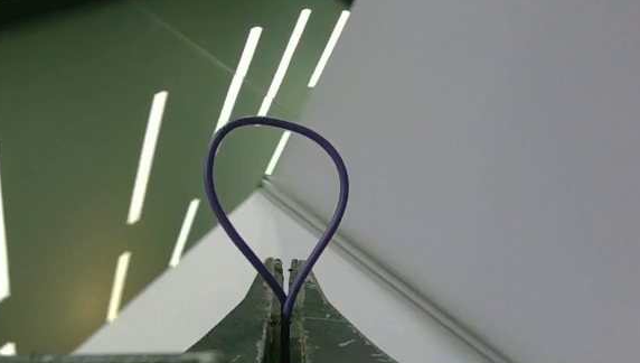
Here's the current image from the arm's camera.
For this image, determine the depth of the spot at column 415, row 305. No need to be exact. Around 102 centimeters.
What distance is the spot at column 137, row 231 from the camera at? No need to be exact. 129 centimeters, roughly.
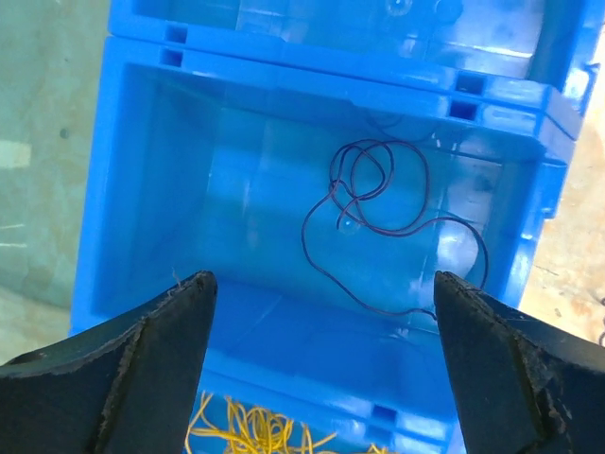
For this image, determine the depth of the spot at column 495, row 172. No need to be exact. Around 27 centimeters.
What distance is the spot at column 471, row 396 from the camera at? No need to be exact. 11 centimeters, roughly.
